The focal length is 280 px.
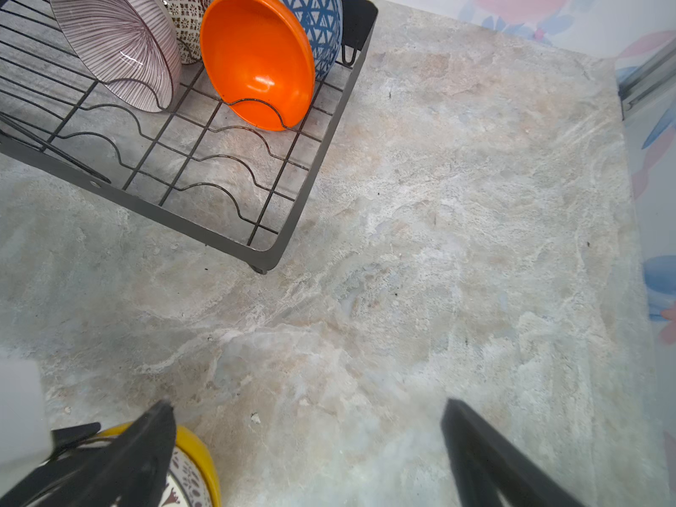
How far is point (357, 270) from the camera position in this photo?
0.290 meters

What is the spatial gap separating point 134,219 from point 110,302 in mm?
78

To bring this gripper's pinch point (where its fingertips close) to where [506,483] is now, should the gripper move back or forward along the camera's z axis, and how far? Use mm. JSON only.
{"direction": "back", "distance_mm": 25}

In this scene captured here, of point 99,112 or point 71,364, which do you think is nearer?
point 71,364

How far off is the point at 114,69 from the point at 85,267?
0.642 ft

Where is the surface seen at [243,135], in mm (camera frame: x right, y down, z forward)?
(-106, -121, 302)

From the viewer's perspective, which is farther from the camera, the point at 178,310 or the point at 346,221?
the point at 346,221

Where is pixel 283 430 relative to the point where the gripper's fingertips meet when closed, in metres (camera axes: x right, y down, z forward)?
(-0.037, 0.091, 0.144)

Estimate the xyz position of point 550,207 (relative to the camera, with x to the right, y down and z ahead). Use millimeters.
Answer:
(241, -50, 353)

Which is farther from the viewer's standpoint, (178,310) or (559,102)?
(559,102)

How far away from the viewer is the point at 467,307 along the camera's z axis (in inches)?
11.78

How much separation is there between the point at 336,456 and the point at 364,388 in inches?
2.21

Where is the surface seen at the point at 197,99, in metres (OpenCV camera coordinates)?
(-0.156, -0.160, 0.299)

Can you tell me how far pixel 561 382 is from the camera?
0.294 metres

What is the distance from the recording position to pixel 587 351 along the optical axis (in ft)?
1.012

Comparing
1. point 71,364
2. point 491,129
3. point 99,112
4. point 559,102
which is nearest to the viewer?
point 71,364

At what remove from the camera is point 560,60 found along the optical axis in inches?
16.92

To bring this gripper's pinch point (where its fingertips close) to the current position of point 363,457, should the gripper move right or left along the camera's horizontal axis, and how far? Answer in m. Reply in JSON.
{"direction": "right", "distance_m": 0.032}

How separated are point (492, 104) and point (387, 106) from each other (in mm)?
140

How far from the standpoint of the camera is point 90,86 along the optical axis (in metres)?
0.286

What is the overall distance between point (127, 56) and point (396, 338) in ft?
1.268

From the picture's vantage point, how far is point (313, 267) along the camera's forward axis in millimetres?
282

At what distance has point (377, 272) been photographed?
0.293 metres

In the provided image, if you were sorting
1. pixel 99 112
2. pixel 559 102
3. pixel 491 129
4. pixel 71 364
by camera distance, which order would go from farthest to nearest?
pixel 559 102 > pixel 491 129 > pixel 99 112 > pixel 71 364

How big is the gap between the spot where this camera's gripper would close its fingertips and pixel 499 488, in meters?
0.054

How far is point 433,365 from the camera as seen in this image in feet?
0.908

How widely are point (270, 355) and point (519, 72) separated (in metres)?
0.466
